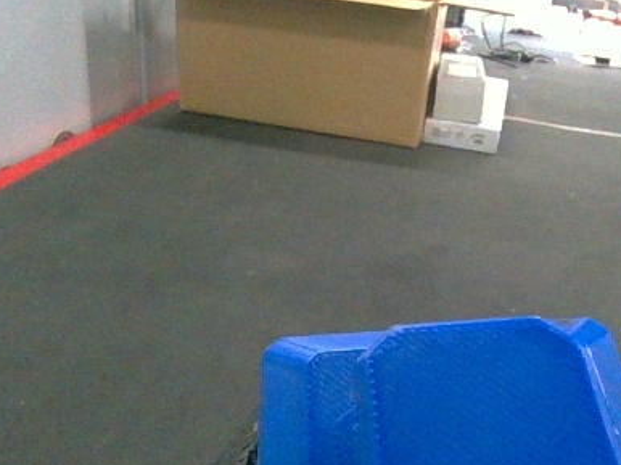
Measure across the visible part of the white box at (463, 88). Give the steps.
Physical span ≈ 8.9 cm
Endpoints: (436, 85), (485, 91)
Span in the image = √((485 - 436)² + (91 - 85)²) = 49 px
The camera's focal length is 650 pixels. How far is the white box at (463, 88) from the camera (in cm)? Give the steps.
Depth = focal length · physical span / span in the image = 650 · 8.9 / 49 = 118.1 cm
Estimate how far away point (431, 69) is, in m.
1.14
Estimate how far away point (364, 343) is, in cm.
7.6
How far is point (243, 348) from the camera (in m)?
0.58
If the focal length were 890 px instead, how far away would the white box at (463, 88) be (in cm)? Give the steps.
Depth = focal length · physical span / span in the image = 890 · 8.9 / 49 = 161.7 cm
